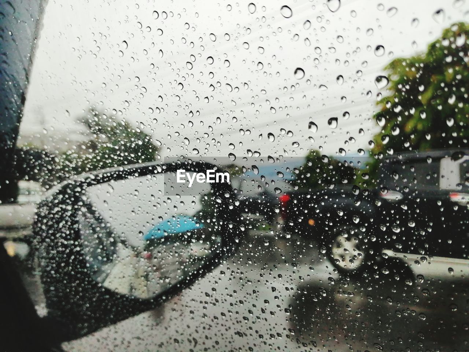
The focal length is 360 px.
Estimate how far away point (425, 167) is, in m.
0.258
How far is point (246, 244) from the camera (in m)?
0.321
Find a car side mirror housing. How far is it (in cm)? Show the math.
Location: (129, 241)
Endpoints: (43, 282), (234, 192)
Apparent size = √((234 - 43)² + (282 - 192)²) = 211 px
Actual size ≈ 23.0 cm
Depth = focal length · actual size / apparent size = 360 · 23.0 / 211 = 39.2 cm
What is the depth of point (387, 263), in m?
0.271
